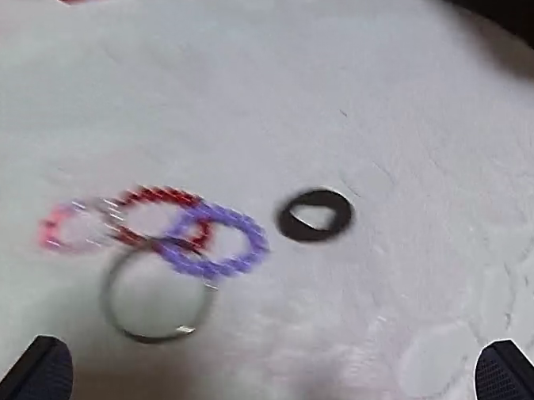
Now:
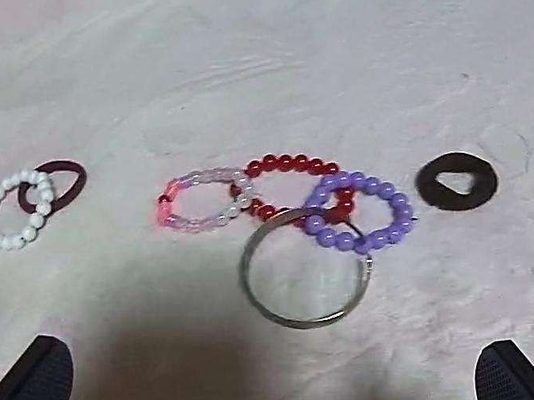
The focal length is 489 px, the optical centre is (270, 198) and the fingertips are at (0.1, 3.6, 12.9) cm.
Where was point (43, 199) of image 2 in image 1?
out of view
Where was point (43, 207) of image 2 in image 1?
out of view
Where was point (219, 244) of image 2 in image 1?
[90, 267]
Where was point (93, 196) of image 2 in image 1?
out of view
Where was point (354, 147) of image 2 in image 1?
[223, 182]
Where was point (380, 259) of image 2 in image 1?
[228, 286]
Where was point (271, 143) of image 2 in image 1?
[149, 176]
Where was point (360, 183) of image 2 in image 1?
[221, 216]
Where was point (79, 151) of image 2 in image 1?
out of view
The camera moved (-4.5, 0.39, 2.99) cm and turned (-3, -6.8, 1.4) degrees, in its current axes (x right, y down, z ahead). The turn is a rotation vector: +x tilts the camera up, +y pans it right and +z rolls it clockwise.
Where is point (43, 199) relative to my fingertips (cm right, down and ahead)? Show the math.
Same point in image 1: out of view, so can't triangulate
Depth by eye ≈ 29.2 cm
Right of the camera ≈ -14.7 cm
Down from the camera ≈ 0.0 cm
Offset = (right, down, depth) - fingertips = (-14.7, 0.0, 29.2) - (0.1, 3.6, 12.9) = (-14.8, -3.6, 16.3) cm
Between the fingers? no
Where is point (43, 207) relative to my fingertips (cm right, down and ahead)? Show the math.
Same point in image 1: out of view, so can't triangulate
Depth by eye ≈ 28.6 cm
Right of the camera ≈ -14.4 cm
Down from the camera ≈ 0.5 cm
Offset = (right, down, depth) - fingertips = (-14.4, 0.5, 28.6) - (0.1, 3.6, 12.9) = (-14.5, -3.1, 15.7) cm
Between the fingers? no
